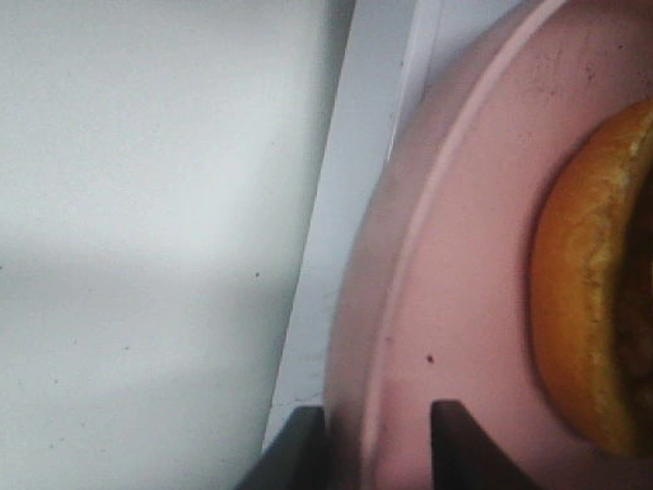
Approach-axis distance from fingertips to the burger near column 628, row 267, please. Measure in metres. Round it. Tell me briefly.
0.06 m in the pointing direction.
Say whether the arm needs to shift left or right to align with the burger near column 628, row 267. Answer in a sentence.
That's right.
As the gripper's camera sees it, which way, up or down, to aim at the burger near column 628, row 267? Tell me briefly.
Up, in the camera frame.
